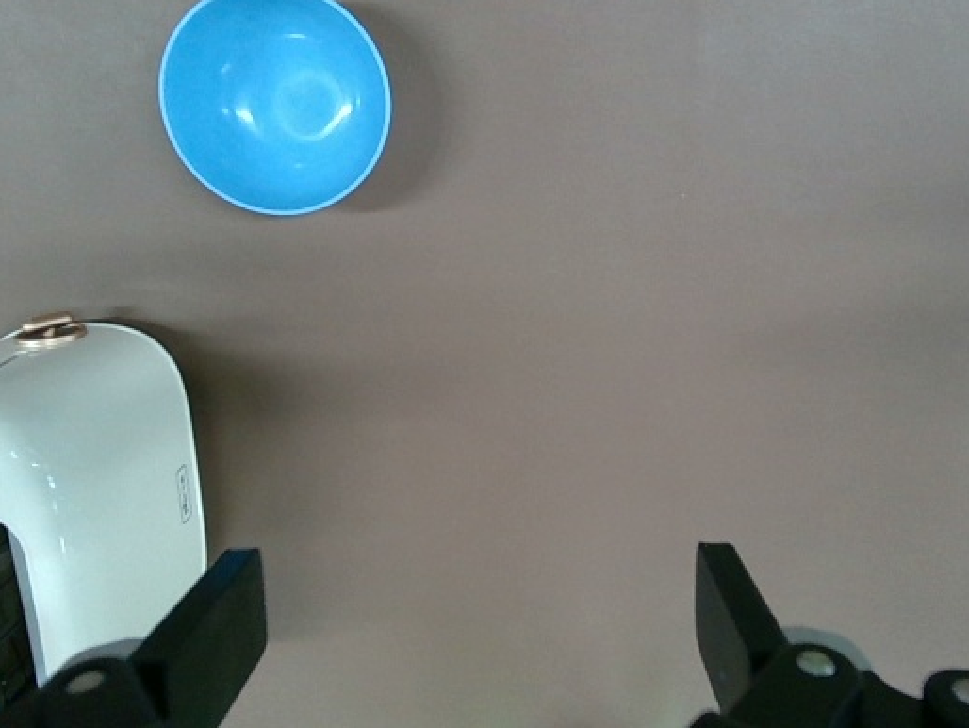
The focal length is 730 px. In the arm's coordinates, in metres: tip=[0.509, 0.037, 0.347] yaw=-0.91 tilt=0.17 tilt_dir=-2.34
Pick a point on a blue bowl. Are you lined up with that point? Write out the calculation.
Blue bowl: pixel (274, 85)
Where the gripper would land: (502, 244)
Error right in the image ≈ -0.142 m
Error up in the image ≈ 0.109 m
Image right, in the arm's axes = (cos(yaw), sin(yaw)) = (cos(-0.91), sin(-0.91)) = (0.614, -0.790)
Image up, in the arm's axes = (-sin(yaw), cos(yaw)) = (0.790, 0.614)
Move = error right × image right + error up × image up = -0.142 × (0.614, -0.790) + 0.109 × (0.790, 0.614) = (-0.001, 0.179) m
New position = tip + move = (0.509, 0.037) + (-0.001, 0.179) = (0.508, 0.216) m
Distance to move = √((-0.001)² + 0.179²) = 0.179 m
Lined up (within 0.02 m)? 0.179 ≥ 0.02, so no
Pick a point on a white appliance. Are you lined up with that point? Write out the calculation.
White appliance: pixel (61, 496)
Where the gripper would land: (502, 244)
Error right in the image ≈ -0.233 m
Error up in the image ≈ -0.100 m
Image right, in the arm's axes = (cos(yaw), sin(yaw)) = (cos(-0.91), sin(-0.91)) = (0.614, -0.790)
Image up, in the arm's axes = (-sin(yaw), cos(yaw)) = (0.790, 0.614)
Move = error right × image right + error up × image up = -0.233 × (0.614, -0.790) + (-0.100) × (0.790, 0.614) = (-0.222, 0.123) m
New position = tip + move = (0.509, 0.037) + (-0.222, 0.123) = (0.287, 0.160) m
Distance to move = √((-0.222)² + 0.123²) = 0.254 m
Lined up (within 0.02 m)? 0.254 ≥ 0.02, so no
